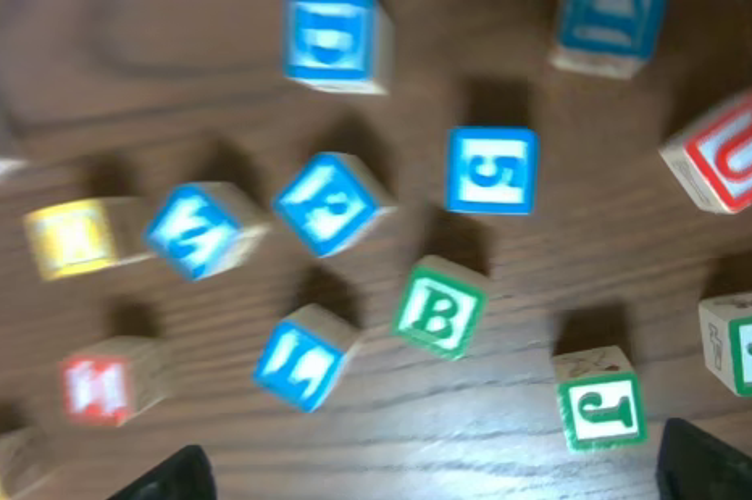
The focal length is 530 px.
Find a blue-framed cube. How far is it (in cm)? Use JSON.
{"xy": [336, 29], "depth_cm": 18.8}
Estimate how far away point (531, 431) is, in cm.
23.7
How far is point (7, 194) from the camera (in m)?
0.260
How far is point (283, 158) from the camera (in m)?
0.233
